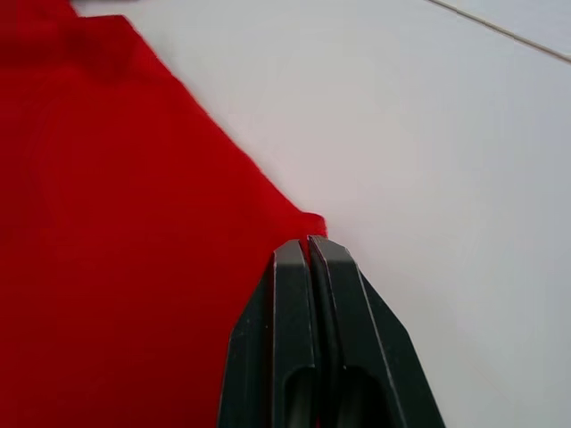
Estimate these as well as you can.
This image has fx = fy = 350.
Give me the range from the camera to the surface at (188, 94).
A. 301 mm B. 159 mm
B

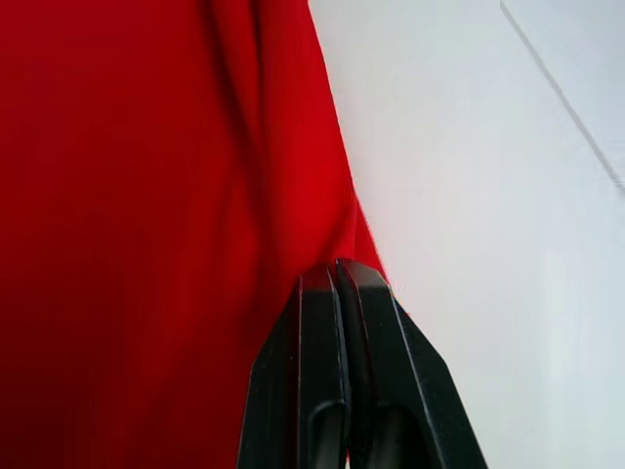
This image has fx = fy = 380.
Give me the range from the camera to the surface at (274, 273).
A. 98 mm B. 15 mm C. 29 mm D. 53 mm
A

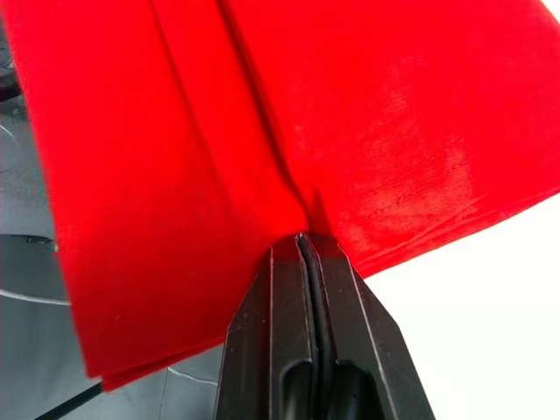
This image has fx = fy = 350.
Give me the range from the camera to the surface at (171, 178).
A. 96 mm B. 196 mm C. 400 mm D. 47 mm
A

